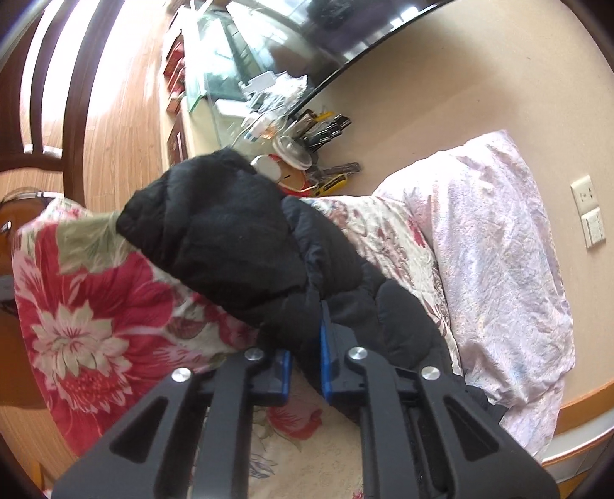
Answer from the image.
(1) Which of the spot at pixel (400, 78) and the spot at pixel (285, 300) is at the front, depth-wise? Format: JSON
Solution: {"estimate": "spot at pixel (285, 300)"}
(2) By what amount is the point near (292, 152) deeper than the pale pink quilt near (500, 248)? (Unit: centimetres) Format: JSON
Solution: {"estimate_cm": 31.4}
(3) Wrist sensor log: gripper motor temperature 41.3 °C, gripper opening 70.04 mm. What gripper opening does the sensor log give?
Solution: The log gives a gripper opening of 70.04 mm.
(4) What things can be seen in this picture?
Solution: There is a black padded item, floral fabric, a pale pink bedcover, a glass-topped stand with clutter, a dark screen, a wall socket, part of a wooden chair and the gripper.
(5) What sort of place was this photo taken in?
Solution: It is a room in a home, with a wooden floor and a plain beige wall.
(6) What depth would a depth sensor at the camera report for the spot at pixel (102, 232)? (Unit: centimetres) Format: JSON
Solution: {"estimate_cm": 9.0}
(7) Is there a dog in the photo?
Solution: No, there isn't one.
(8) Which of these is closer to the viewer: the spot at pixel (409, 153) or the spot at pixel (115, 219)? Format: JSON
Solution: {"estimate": "spot at pixel (115, 219)"}
